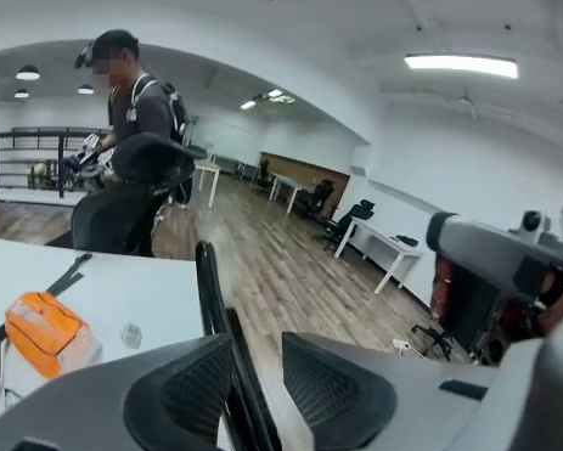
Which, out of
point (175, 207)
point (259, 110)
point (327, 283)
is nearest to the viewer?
point (327, 283)

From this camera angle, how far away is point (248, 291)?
1563 millimetres

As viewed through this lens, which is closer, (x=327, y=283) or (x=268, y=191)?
(x=327, y=283)

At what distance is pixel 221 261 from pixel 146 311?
159.6cm

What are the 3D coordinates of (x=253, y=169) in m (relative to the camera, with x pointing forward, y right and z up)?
(6.276, -0.952, 1.983)

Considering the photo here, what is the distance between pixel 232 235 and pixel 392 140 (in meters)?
3.430

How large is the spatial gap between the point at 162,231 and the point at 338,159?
406.9cm

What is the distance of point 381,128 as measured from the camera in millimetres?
3383

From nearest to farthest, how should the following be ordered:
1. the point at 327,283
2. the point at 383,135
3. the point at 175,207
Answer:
1. the point at 327,283
2. the point at 175,207
3. the point at 383,135

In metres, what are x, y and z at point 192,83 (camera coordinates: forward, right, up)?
(4.318, -2.446, 4.292)

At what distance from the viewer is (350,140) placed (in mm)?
4047

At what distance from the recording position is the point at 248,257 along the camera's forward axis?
6.972 feet

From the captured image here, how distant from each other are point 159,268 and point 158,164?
0.917 ft

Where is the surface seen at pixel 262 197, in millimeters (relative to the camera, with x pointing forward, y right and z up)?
(5460, -575, 851)

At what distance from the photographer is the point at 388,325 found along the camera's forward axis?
5.904 feet

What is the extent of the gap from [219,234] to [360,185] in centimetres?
308.0

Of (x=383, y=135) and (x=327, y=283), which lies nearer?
(x=327, y=283)

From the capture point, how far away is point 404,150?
118.71 inches

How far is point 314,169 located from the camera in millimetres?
5028

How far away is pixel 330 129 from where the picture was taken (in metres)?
4.585

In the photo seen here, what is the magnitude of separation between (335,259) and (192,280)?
2827 millimetres

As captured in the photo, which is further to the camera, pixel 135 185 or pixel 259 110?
pixel 259 110

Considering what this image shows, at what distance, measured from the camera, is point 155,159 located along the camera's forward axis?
391mm
